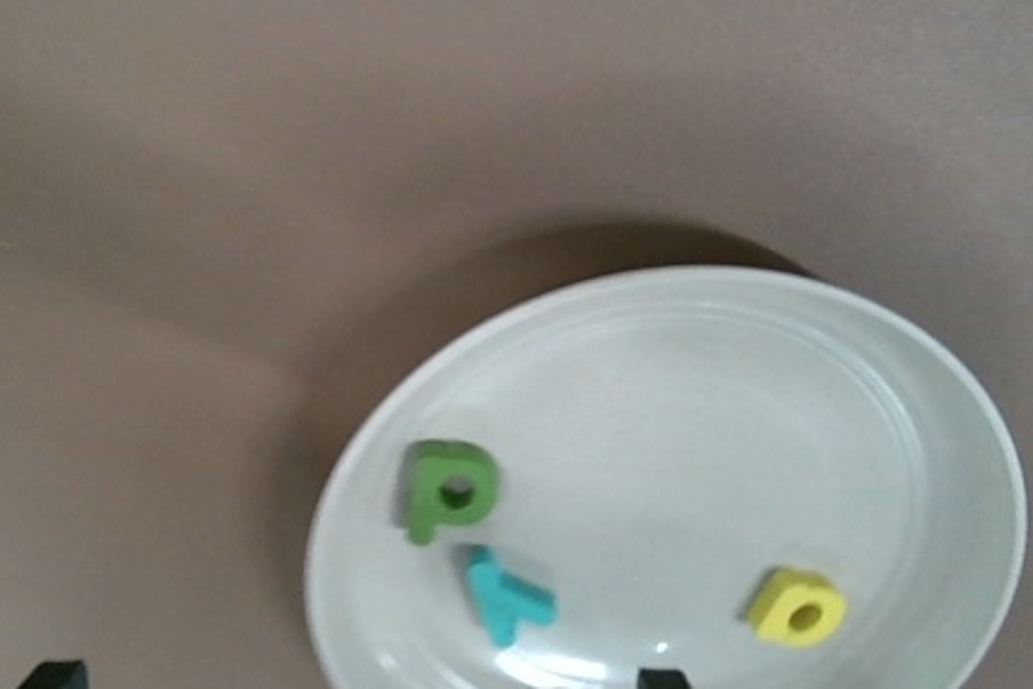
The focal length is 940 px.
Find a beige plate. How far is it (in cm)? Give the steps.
Pixel: (906, 420)
Opposite edges: (308, 627), (1019, 463)
Size in the image = √((1019 - 308)² + (627 - 463)²) = 730 px
Real size ≈ 19.7 cm
Depth = focal length · real size / size in the image = 940 · 19.7 / 730 = 25.4 cm
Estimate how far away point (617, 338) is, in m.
0.245
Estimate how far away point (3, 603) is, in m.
0.296
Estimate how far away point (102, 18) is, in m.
0.217
